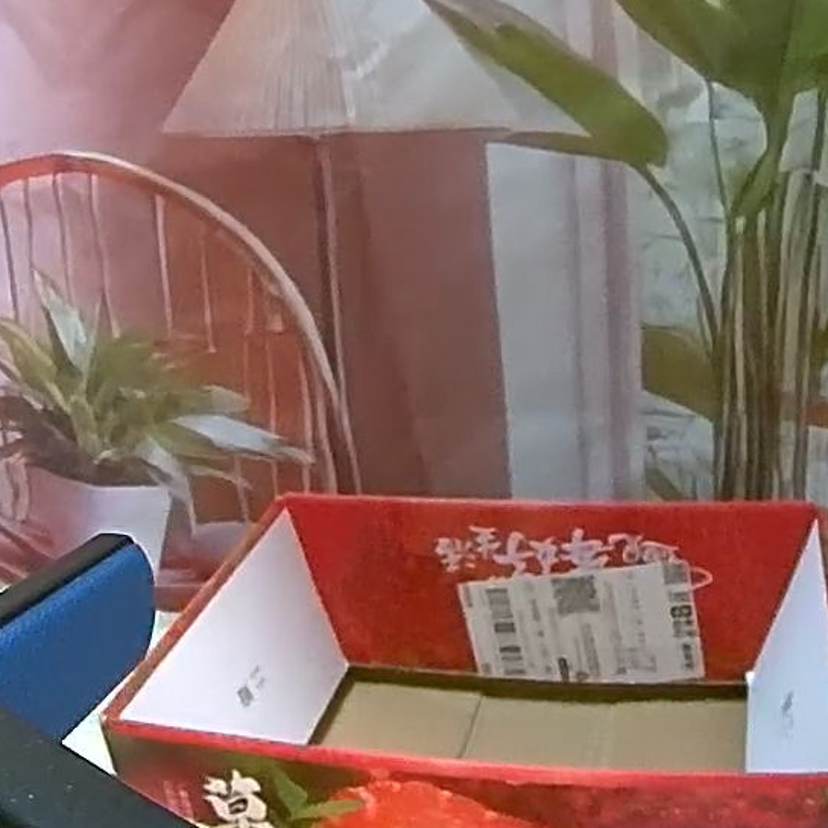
(1) If every pixel's y were replaced by height minus y, which side would the white label at column 620, row 622 land on, left or right?
Solution: right
(2) An instruction says 'move ___ from the lamp at column 325, row 46 to reach the white label at column 620, row 622' in the camera's view. Which word would make it wrong, left or right?
Solution: left
